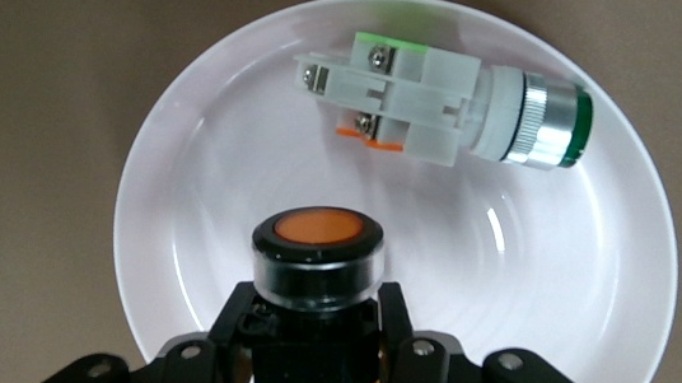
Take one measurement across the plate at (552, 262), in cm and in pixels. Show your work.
Physical size ~ 17.2 cm
Edge pixels: (128, 159), (672, 225)
Apparent size = sqrt((672 - 128)**2 + (225 - 159)**2) = 548 px
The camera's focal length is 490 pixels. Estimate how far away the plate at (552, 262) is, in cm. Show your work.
Distance from the camera = focal length * physical size / apparent size = 490 * 17.2 / 548 = 15.4 cm
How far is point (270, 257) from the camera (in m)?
0.122
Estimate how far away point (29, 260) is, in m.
0.201
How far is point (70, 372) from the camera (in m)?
0.107
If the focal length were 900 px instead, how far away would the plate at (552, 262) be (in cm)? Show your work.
Distance from the camera = focal length * physical size / apparent size = 900 * 17.2 / 548 = 28.2 cm
